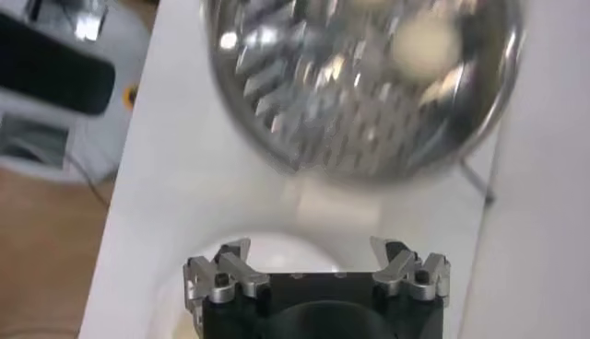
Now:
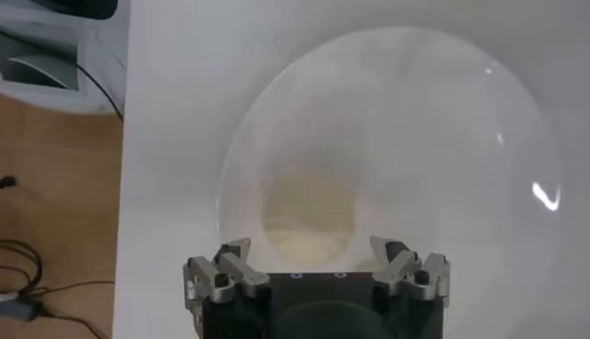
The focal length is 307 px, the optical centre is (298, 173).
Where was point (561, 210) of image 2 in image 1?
out of view
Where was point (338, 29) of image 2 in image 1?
[235, 223]
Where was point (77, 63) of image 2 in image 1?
[66, 148]
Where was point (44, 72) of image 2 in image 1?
[33, 151]
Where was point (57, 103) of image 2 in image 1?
[42, 175]
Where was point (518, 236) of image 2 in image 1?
out of view
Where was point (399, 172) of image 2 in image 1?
hidden
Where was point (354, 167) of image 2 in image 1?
hidden
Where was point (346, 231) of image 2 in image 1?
out of view
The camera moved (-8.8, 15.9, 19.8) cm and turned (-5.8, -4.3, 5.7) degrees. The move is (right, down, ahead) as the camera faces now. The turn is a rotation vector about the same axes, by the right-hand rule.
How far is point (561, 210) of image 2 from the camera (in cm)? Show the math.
Same point in image 1: out of view, so can't triangulate
Depth ≈ 29.3 cm
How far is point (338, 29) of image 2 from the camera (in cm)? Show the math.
Same point in image 1: (235, 223)
Lens distortion: small
With the camera's turn undone = (235, 223) rotated by (5.8, 4.3, -5.7) degrees = (263, 196)
Parallax in y = 196 - 29 = 167 px
Pixels from centre = 196 - 173 = 23 px
Depth = (focal length * move down - pixels from centre * move ahead) / parallax = (307 * 15.9 - 23 * 19.8) / 167 = (4881.3 - 455.4) / 167 = 4425.9 / 167 = 26.5 cm
